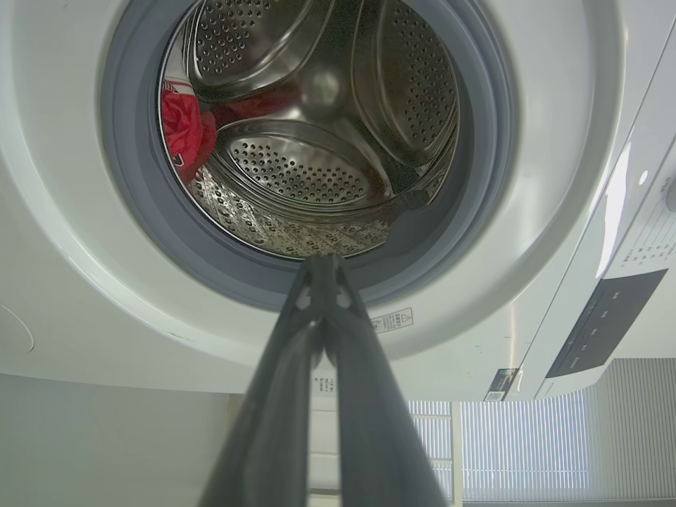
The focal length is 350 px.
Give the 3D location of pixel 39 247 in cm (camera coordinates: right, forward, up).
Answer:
(-29.8, 33.2, 0.6)

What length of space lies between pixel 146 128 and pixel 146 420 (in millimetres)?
868

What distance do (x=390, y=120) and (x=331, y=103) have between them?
0.116 metres

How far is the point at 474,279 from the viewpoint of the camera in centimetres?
35.8

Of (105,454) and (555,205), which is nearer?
(555,205)

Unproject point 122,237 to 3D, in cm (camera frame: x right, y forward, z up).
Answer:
(-22.1, 34.7, 1.6)

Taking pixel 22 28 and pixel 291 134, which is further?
pixel 291 134

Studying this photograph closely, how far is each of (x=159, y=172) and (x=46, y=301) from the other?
0.198m

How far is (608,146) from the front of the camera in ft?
0.874

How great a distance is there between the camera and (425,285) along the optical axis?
14.53 inches

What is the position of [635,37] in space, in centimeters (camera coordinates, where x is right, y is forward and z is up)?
(20.3, 22.5, 14.7)

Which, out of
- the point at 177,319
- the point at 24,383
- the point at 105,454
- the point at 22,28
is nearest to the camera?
the point at 22,28

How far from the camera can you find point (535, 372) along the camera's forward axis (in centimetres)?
41.6

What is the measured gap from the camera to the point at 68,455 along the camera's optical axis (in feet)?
2.092

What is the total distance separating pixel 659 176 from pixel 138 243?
0.482 m

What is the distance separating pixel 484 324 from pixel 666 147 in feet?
0.714

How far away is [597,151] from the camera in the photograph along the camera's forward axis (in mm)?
270

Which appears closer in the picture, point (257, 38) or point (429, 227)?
point (429, 227)

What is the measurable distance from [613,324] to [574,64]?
0.941 feet

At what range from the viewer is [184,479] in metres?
1.107

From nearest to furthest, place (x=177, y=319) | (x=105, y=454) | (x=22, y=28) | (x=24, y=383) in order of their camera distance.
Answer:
(x=22, y=28), (x=177, y=319), (x=24, y=383), (x=105, y=454)

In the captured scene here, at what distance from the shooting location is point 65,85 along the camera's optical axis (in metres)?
0.266

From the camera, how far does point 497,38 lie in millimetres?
243
